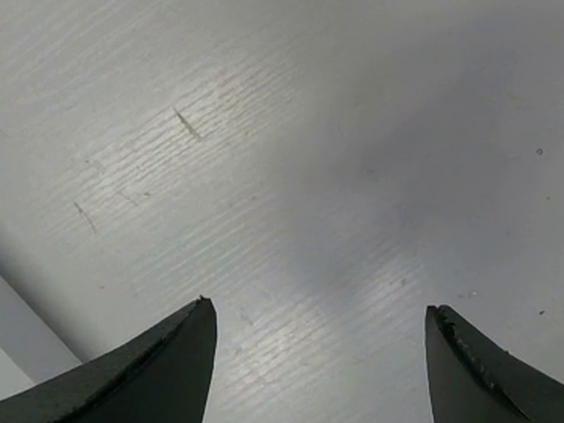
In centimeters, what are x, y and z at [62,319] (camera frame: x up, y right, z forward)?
(-5.2, -10.4, 29.3)

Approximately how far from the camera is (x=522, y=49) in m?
0.256

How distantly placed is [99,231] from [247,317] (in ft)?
0.262

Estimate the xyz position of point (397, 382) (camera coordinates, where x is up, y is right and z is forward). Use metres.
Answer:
(-0.086, 0.058, 0.290)

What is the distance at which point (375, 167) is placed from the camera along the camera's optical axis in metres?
0.270

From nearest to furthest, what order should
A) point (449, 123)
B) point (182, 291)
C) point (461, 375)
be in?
point (461, 375)
point (449, 123)
point (182, 291)

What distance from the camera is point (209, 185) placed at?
27.7cm

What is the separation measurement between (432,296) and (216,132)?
0.127 meters

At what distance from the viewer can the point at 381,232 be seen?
0.905ft

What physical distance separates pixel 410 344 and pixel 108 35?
19.8 centimetres

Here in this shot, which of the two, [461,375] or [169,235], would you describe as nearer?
[461,375]

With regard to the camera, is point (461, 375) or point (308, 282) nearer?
point (461, 375)

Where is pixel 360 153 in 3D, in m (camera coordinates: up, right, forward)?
(0.026, 0.036, 0.270)

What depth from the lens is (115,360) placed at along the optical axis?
106mm

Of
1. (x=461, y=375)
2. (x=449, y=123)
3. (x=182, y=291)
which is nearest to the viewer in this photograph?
(x=461, y=375)

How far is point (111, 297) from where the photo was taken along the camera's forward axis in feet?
0.950

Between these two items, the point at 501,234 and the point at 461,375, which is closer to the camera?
the point at 461,375

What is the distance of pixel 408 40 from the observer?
25.9 cm

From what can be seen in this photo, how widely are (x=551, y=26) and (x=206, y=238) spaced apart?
182 millimetres

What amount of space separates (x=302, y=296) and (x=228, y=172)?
0.068 metres

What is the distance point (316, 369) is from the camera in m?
0.291

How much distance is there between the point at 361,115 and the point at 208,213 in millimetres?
83

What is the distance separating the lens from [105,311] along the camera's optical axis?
291mm
